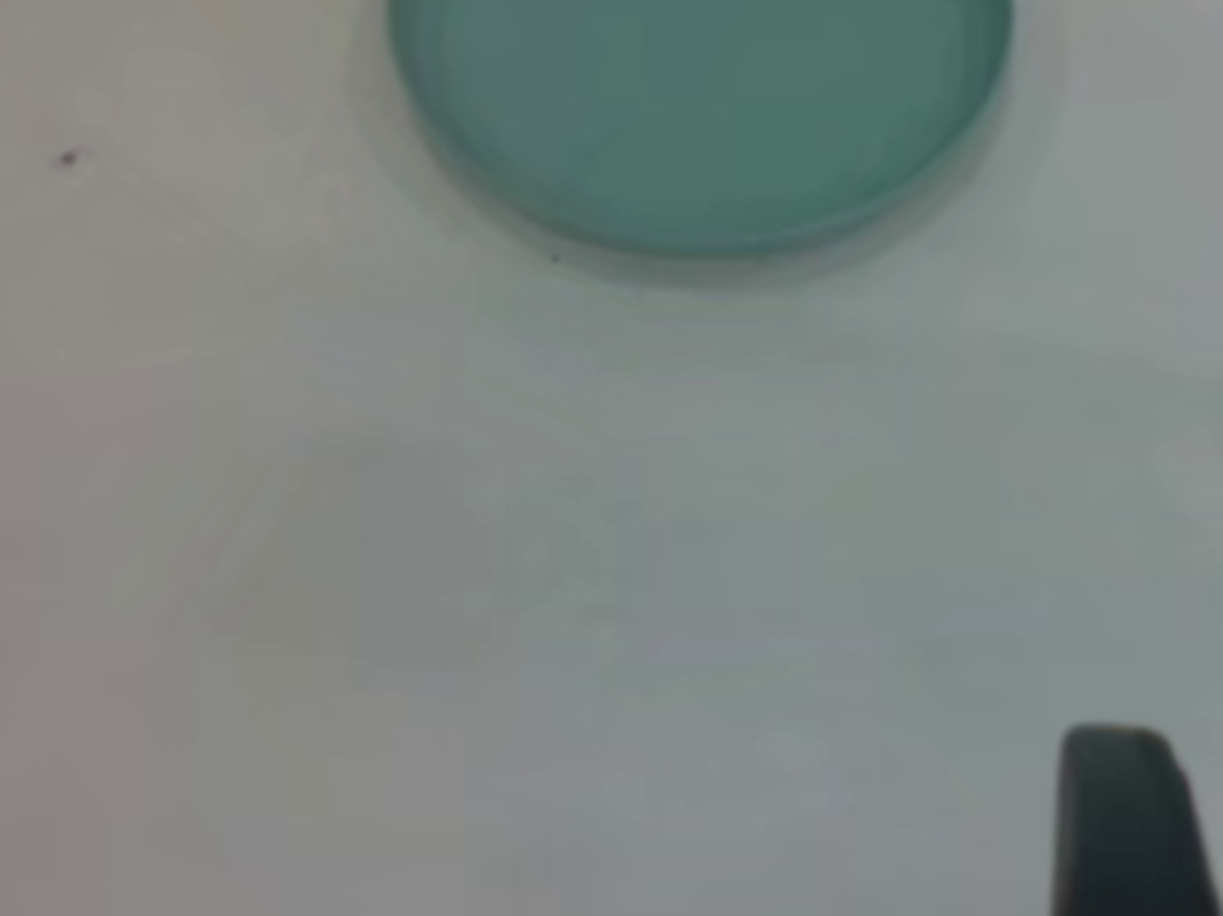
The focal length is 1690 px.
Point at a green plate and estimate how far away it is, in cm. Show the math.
Pixel: (699, 15)
Edge pixels: (389, 16), (1009, 16)
Apparent size = 1009 − 389 = 620 px
Physical size ≈ 20.6 cm
Distance = focal length × physical size ÷ apparent size = 1690 × 20.6 ÷ 620 = 56.2 cm
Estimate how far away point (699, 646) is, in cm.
46.1
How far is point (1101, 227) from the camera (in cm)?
54.2
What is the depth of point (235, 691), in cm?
44.9
